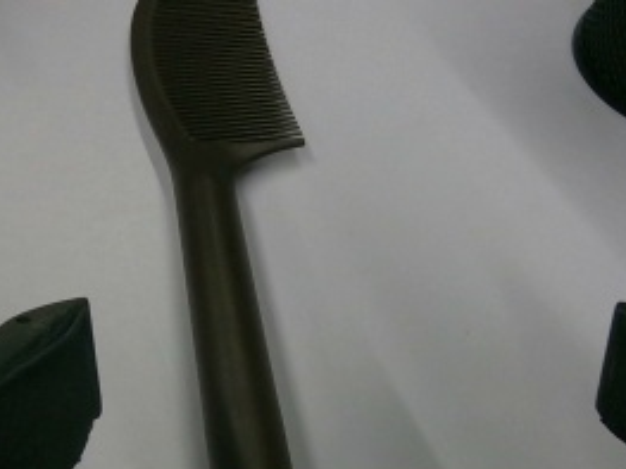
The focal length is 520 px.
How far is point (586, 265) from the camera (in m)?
0.163
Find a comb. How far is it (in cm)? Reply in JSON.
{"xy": [208, 84], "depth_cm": 19.0}
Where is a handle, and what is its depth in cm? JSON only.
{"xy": [246, 441], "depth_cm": 12.0}
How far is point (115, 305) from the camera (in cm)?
15.6
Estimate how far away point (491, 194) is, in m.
0.175
